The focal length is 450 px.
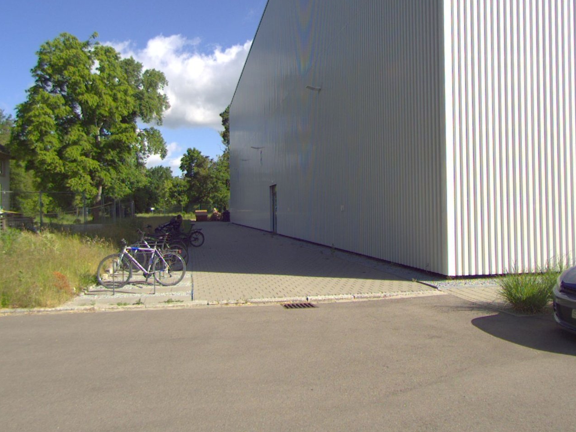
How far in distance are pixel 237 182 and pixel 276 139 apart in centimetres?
2120

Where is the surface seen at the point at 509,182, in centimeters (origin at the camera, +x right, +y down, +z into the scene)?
(456, -68, 952)

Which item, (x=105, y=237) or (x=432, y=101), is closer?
(x=432, y=101)

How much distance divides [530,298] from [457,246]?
2585mm

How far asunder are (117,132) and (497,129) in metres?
38.9

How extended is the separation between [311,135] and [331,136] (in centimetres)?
261

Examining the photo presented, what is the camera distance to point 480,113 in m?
9.37

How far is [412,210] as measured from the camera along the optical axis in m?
10.4

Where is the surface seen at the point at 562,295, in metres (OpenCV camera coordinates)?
(3.05, 0.85, 5.20)

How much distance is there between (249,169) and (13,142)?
25.2 meters

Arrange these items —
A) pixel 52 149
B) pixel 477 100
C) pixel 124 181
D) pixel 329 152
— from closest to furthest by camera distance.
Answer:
pixel 477 100, pixel 329 152, pixel 52 149, pixel 124 181

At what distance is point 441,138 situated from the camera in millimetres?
9169

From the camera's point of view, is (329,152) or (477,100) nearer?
(477,100)

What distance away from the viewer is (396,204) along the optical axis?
11.2 meters

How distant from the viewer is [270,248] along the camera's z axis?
16.6 metres

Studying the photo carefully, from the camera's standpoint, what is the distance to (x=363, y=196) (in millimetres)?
13172

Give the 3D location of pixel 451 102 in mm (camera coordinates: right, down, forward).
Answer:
(3297, -2206, 9194)

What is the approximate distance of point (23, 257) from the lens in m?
8.66

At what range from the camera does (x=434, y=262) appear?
9600 millimetres

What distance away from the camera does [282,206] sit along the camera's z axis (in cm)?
2447

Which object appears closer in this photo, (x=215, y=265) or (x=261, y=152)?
(x=215, y=265)

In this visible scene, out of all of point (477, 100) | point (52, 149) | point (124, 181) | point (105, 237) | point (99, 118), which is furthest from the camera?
point (124, 181)

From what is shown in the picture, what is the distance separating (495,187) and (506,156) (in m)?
0.68
